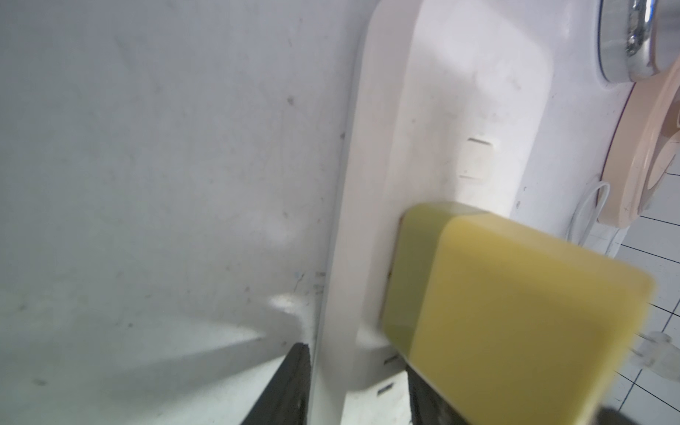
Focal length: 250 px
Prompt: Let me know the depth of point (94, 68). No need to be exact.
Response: Point (94, 68) sits 0.05 m from the camera.

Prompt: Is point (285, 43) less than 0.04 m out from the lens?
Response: no

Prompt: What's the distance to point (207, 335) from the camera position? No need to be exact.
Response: Looking through the camera, point (207, 335) is about 0.08 m away.

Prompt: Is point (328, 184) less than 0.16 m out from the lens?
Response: yes

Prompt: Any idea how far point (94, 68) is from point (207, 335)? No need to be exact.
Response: The estimated distance from point (207, 335) to point (94, 68) is 0.07 m.

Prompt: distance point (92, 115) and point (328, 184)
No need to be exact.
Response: The straight-line distance between point (92, 115) and point (328, 184) is 0.06 m.

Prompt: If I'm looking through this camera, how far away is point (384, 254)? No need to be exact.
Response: From the lens, point (384, 254) is about 0.07 m away.

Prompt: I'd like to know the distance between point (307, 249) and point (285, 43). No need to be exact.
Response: Point (307, 249) and point (285, 43) sit about 0.06 m from each other.

